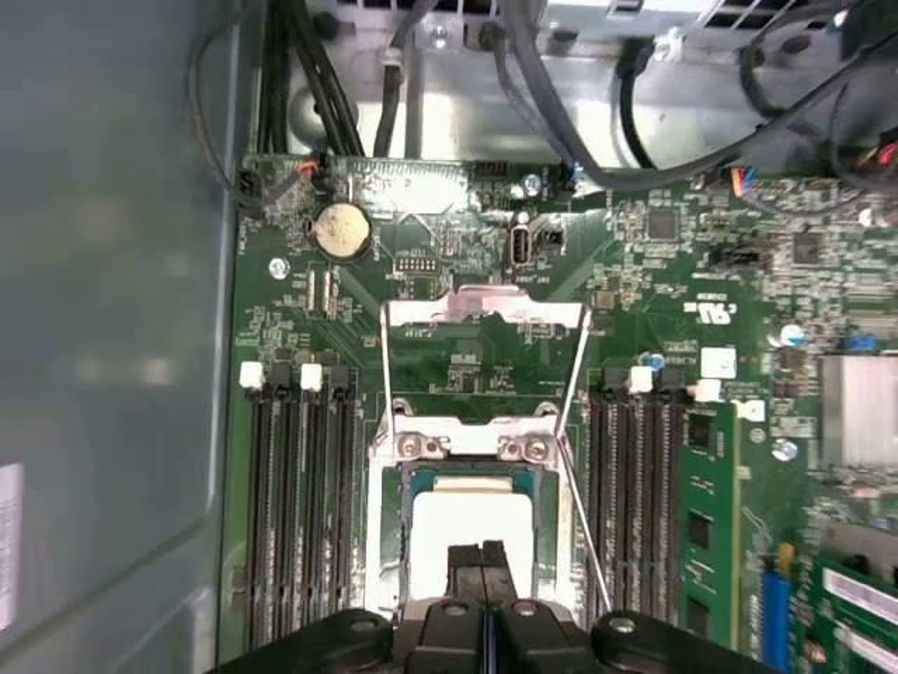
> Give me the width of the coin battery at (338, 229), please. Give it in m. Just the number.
0.02
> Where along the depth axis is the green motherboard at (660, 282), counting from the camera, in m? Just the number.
0.21
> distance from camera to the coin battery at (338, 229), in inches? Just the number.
8
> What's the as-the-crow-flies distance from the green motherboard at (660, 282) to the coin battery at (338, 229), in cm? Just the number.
12
